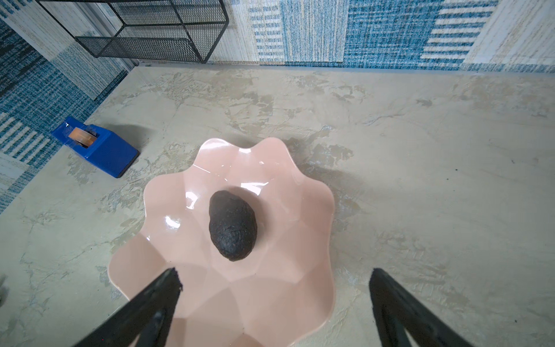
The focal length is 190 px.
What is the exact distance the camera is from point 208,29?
0.412 m

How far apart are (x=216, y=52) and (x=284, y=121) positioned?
11.83 inches

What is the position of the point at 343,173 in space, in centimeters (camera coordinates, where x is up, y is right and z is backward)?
(-0.4, 10.2, -29.1)

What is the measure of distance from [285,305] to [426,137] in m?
0.295

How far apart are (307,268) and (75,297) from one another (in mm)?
337

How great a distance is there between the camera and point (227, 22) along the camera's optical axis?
0.405 meters

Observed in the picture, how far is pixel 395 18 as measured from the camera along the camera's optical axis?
34.1cm

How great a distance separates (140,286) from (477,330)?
351 millimetres

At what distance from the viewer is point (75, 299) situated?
0.909 feet

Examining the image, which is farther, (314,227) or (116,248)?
(116,248)

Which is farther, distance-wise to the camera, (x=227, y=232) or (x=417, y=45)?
(x=417, y=45)

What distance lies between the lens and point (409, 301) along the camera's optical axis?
7.1 centimetres

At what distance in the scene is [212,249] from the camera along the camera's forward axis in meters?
0.268

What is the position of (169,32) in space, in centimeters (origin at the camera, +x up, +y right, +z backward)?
(30.7, -24.9, -46.1)

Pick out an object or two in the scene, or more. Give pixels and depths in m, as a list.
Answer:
- bowl avocado (233, 225): 0.221 m

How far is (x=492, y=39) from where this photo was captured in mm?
322

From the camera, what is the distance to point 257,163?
0.274m

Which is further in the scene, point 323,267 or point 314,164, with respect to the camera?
point 314,164
